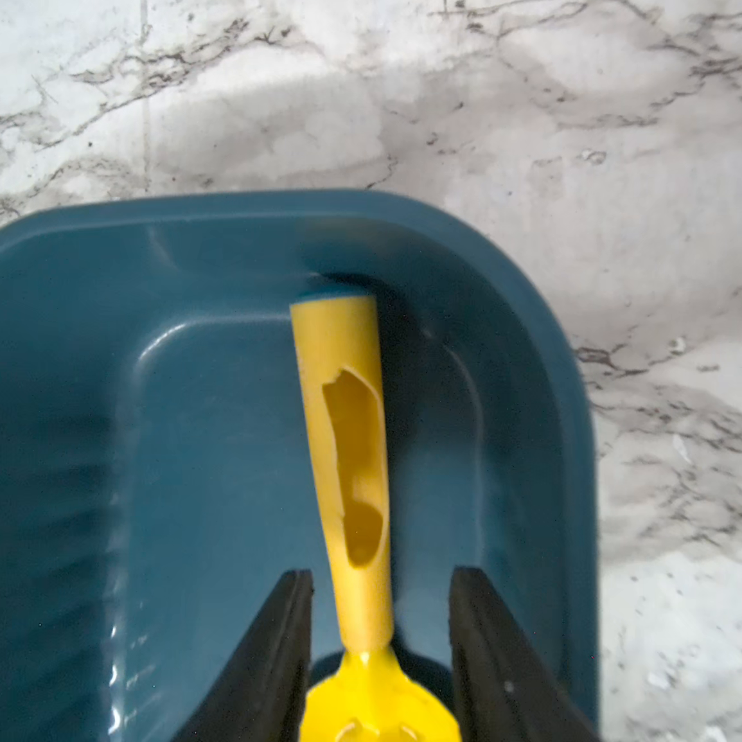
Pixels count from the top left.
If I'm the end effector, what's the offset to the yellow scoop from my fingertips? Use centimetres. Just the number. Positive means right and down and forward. 0, 7, 1
